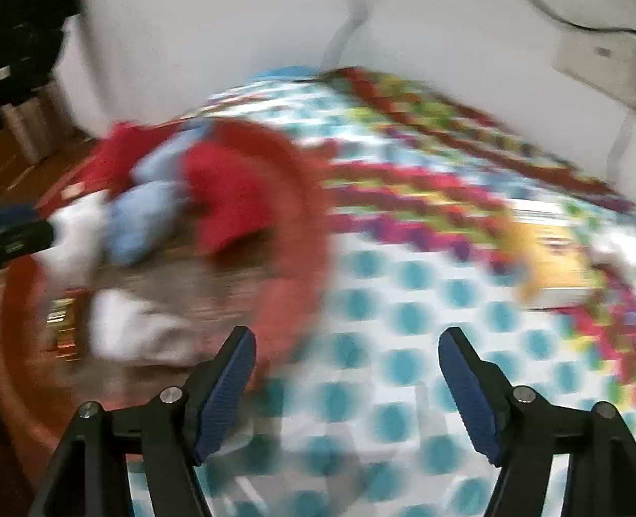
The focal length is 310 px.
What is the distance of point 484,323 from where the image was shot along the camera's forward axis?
182 millimetres

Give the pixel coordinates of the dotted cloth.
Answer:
(399,300)

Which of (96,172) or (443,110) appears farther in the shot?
(443,110)

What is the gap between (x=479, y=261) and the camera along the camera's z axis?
21.1cm

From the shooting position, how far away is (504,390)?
69 millimetres

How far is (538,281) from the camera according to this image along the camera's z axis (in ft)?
0.537

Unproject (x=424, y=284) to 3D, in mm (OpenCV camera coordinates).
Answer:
(72, 18, 203)

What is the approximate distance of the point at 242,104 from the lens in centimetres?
33.4

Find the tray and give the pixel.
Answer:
[308, 209]

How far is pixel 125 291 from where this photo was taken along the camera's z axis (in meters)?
0.213

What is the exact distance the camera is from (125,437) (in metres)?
0.062

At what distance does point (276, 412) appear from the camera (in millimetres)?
160

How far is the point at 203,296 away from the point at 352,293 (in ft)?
0.338

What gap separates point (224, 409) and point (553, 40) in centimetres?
39.2

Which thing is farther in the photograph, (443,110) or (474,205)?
(443,110)

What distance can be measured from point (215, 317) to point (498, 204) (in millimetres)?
248

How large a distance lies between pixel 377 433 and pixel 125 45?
3.634 feet

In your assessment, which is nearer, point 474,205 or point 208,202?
point 208,202

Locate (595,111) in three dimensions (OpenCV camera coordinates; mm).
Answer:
(296, -160, 209)
